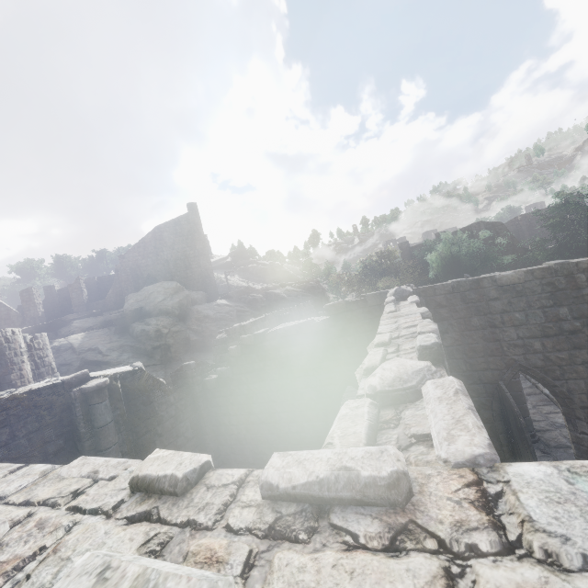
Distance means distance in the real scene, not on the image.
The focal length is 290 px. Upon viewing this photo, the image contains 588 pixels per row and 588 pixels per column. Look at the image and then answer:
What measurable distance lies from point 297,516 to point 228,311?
3132cm

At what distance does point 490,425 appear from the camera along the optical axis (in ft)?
29.8

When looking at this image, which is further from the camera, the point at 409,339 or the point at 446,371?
the point at 409,339

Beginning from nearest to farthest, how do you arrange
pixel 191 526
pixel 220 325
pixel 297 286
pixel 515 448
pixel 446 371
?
pixel 191 526 → pixel 446 371 → pixel 515 448 → pixel 220 325 → pixel 297 286

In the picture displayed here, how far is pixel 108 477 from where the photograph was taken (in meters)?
1.69

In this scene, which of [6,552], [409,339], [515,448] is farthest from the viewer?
[515,448]

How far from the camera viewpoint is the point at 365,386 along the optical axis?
2006 millimetres

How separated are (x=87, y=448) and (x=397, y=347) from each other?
371 inches

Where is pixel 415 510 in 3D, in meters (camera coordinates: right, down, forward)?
(0.40, 0.71, 0.97)

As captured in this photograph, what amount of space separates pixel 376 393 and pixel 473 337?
8800 mm

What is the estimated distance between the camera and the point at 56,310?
37.3 meters

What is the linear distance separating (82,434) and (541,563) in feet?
34.3

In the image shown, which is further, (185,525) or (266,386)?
(266,386)

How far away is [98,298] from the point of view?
38594 millimetres

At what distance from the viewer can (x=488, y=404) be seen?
9.05 meters

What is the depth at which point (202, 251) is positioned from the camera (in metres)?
37.7

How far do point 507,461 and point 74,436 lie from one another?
12.7 m

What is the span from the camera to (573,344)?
814cm

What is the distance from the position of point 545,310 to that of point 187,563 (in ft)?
34.3

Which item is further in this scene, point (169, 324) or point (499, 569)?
point (169, 324)

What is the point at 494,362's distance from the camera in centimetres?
886

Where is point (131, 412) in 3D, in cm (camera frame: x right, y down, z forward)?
(-558, 409, 1012)

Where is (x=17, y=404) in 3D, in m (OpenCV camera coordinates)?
(-6.84, 2.74, 7.29)
